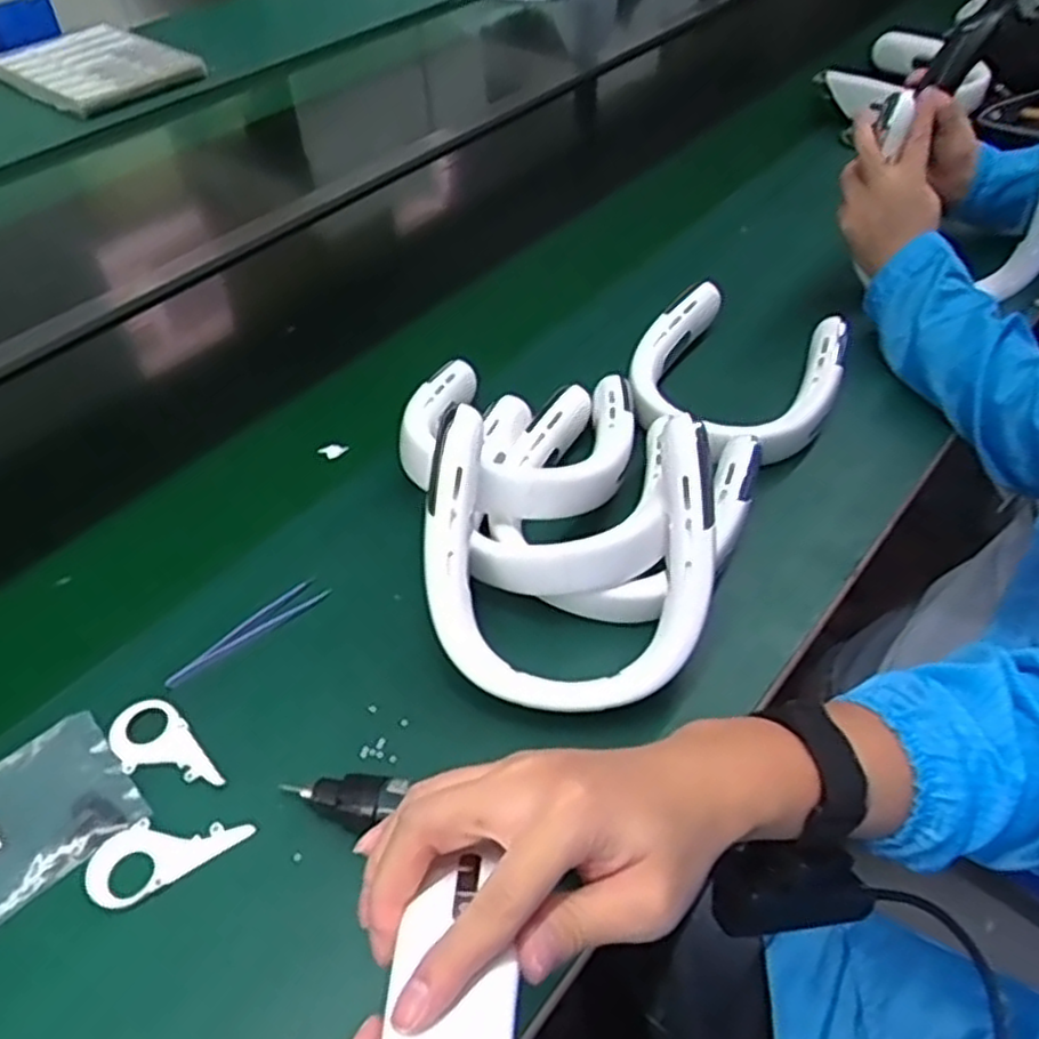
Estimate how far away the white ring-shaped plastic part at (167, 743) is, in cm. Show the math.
Opposite edges: (157, 698), (217, 787)
Physical size across the view ≈ 7.2 cm
Size in the image = sqrt((217 - 157)^2 + (787 - 698)^2) = 107 px
Focal length ≈ 820 px
Depth = focal length * physical size / size in the image = 820 * 7.2 / 107 = 55.2 cm
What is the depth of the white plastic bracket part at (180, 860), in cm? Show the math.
Opposite edges: (99, 908), (249, 823)
Physical size across the view ≈ 10.6 cm
Size in the image = sqrt((249 - 99)^2 + (908 - 823)^2) = 172 px
Depth = focal length * physical size / size in the image = 820 * 10.6 / 172 = 50.5 cm
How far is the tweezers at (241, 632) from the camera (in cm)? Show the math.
Opposite edges: (169, 688), (322, 590)
Physical size across the view ≈ 13.5 cm
Size in the image = sqrt((322 - 169)^2 + (688 - 590)^2) = 182 px
Depth = focal length * physical size / size in the image = 820 * 13.5 / 182 = 60.8 cm
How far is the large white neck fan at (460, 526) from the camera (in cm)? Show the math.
Opposite edges: (470, 405), (472, 684)
Physical size across the view ≈ 19.0 cm
Size in the image = sqrt((472 - 470)^2 + (684 - 405)^2) = 279 px
Depth = focal length * physical size / size in the image = 820 * 19.0 / 279 = 55.8 cm
